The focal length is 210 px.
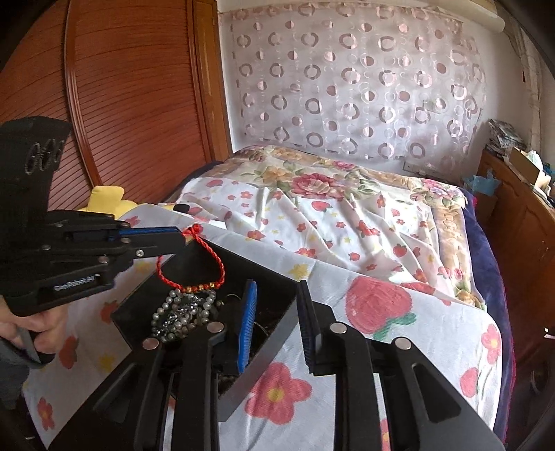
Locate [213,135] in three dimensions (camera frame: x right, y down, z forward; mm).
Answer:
(-392, -608, 1182)

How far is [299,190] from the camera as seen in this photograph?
3.013 feet

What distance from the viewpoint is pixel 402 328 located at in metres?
0.174

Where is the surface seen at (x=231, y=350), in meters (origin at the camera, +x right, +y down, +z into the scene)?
(-0.017, 0.043, 0.070)

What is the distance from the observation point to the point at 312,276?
0.238 metres

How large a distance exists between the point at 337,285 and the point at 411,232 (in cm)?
62.1

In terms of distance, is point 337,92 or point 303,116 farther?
point 303,116

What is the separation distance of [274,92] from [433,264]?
1.849 meters

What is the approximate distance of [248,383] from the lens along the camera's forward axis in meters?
0.130

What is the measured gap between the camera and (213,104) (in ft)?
5.625

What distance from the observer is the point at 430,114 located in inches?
46.34

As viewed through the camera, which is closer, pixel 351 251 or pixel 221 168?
pixel 351 251

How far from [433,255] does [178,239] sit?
0.668m

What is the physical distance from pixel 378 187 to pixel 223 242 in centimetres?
86.1

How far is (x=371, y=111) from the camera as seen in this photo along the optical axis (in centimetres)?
142.1

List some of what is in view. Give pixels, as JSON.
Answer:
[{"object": "black jewelry box", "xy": [257, 347]}, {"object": "pearl strand", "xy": [184, 309]}, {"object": "red cord bracelet", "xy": [194, 274]}]

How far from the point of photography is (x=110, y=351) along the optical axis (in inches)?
6.31

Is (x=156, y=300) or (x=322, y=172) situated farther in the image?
(x=322, y=172)
